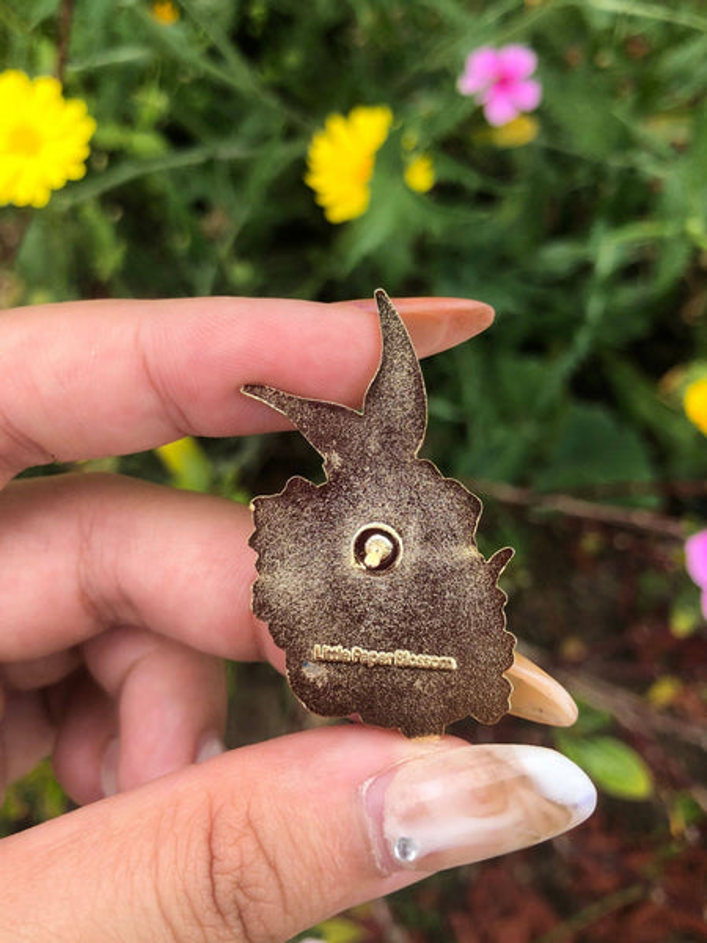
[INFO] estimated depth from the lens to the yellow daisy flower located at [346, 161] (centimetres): 38.8
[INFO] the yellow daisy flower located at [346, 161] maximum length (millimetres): 36
